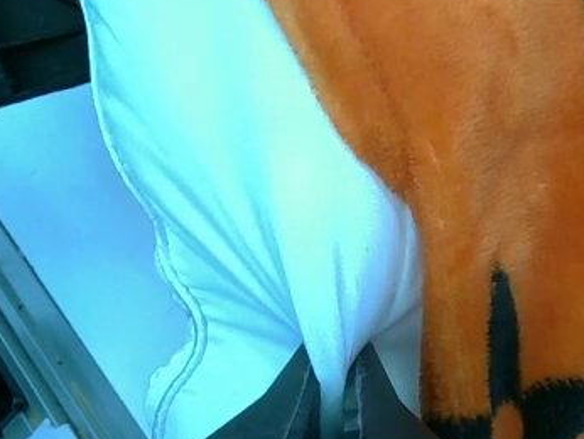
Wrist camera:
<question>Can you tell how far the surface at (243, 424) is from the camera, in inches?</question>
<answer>approximately 3.7 inches</answer>
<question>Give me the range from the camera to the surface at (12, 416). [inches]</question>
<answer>approximately 20.0 inches</answer>
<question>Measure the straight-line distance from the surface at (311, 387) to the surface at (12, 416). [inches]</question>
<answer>approximately 18.2 inches</answer>
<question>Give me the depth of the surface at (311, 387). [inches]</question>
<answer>approximately 4.4 inches</answer>
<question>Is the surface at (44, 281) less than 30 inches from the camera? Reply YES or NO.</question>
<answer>YES</answer>
